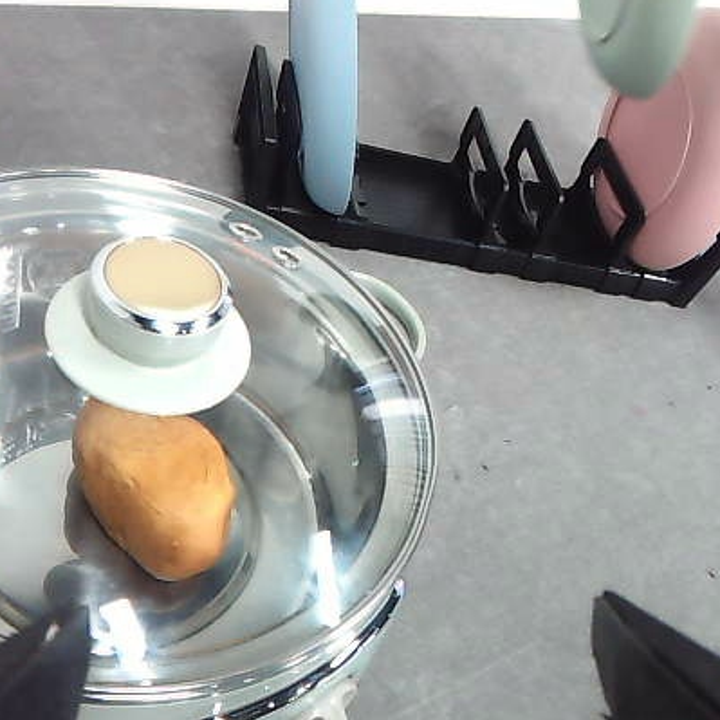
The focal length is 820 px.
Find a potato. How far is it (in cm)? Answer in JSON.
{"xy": [156, 480], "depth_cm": 33.4}
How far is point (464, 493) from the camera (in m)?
0.53
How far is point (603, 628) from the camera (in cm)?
12.2
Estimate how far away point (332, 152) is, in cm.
54.2
